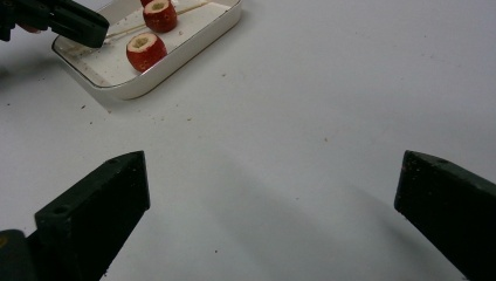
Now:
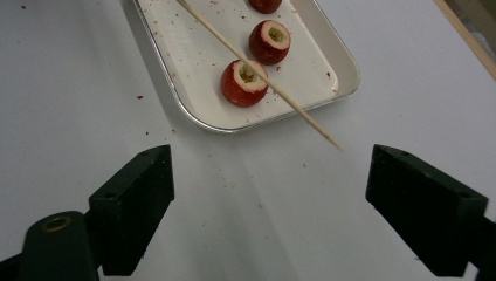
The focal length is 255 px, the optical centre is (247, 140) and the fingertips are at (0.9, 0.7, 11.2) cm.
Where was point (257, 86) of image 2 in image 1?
[148, 43]
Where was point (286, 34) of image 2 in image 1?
[165, 1]
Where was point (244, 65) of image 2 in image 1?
[137, 39]
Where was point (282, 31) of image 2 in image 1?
[162, 2]
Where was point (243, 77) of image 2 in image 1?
[137, 46]
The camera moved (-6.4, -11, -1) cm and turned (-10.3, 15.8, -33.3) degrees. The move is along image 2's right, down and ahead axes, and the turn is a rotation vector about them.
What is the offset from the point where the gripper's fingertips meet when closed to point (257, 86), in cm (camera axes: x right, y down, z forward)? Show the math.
Match in image 1: (148, 43)
Lens distortion: small
Without the rotation = (148, 43) rotated by (10.3, -15.8, 33.3) degrees = (150, -103)
Parallax in y = -103 − 86 = -189 px
Pixels from centre = -103 − 140 = -243 px
Depth = (focal length × move down − pixels from centre × move ahead) ÷ parallax = (255 × (-11) − (-243) × (-1)) ÷ (-189) = (-2805 − 243) ÷ (-189) = -3048 ÷ (-189) = 16.1 cm
Right of the camera = (x − centre x) × depth ÷ focal length = (257 − 247) × 16.1 ÷ 255 = 0.6 cm
Down from the camera = (y − centre y) × depth ÷ focal length = (86 − 140) × 16.1 ÷ 255 = -3.4 cm
From the fingertips = (right, down, depth) − fingertips = (0.6, -3.4, 16.1) − (0.9, 0.7, 11.2) = (-0.3, -4.1, 4.9) cm
Would the fingertips close on that exact spot? no
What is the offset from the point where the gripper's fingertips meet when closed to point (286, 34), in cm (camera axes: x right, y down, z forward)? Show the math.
Match in image 1: (165, 1)
Lens distortion: small
Without the rotation = (165, 1) rotated by (10.3, -15.8, 33.3) degrees = (197, -133)
Parallax in y = -133 − 34 = -167 px
Pixels from centre = -133 − 140 = -273 px
Depth = (focal length × move down − pixels from centre × move ahead) ÷ parallax = (255 × (-11) − (-273) × (-1)) ÷ (-167) = (-2805 − 273) ÷ (-167) = -3078 ÷ (-167) = 18.4 cm
Right of the camera = (x − centre x) × depth ÷ focal length = (286 − 247) × 18.4 ÷ 255 = 2.8 cm
Down from the camera = (y − centre y) × depth ÷ focal length = (34 − 140) × 18.4 ÷ 255 = -7.6 cm
From the fingertips = (right, down, depth) − fingertips = (2.8, -7.6, 18.4) − (0.9, 0.7, 11.2) = (1.9, -8.3, 7.2) cm
Would the fingertips close on that exact spot? no
